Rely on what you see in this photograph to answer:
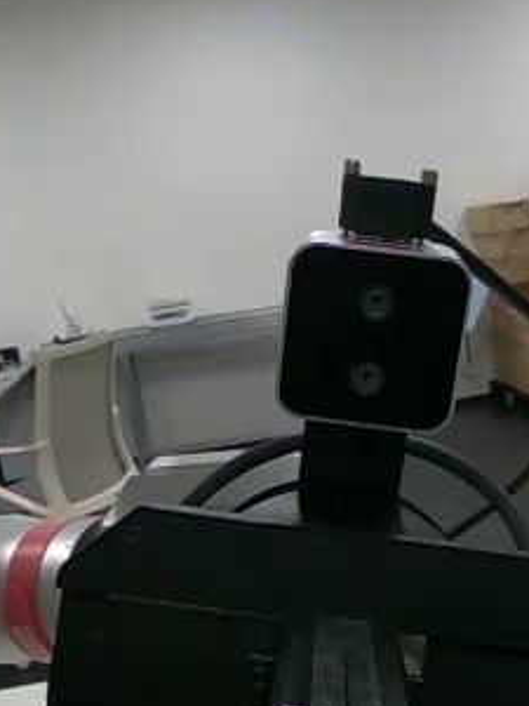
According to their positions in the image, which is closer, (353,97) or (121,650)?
(121,650)

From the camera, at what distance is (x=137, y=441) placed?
4970 mm

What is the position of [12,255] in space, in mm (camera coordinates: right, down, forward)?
(-1299, -502, 4849)

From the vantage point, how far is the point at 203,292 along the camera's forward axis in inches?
193.97

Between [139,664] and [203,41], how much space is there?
4984 mm

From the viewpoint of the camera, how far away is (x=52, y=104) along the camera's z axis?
4.824 meters

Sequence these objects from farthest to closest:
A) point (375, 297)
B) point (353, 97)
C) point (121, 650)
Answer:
point (353, 97)
point (375, 297)
point (121, 650)

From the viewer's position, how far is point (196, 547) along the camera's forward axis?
0.181 metres

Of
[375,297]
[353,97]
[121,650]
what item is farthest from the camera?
[353,97]

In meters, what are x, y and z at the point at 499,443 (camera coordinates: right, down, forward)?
(1.160, 0.449, 4.518)

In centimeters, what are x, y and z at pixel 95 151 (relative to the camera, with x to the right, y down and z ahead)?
(-87.3, -103.7, 484.8)

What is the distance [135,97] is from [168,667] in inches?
193.49

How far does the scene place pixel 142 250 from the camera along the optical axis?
4894 mm

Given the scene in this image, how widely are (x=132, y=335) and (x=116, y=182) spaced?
2.621 feet

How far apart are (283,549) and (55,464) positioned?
9.147 feet

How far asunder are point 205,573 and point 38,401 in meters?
2.757

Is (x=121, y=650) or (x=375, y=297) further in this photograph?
(x=375, y=297)

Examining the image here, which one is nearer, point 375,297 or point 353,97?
point 375,297

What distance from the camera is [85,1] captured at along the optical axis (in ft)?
15.797

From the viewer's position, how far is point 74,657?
17.9 cm

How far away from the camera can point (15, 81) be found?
4.805m

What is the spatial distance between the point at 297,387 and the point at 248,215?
15.564 feet

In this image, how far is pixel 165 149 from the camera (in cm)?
487.3
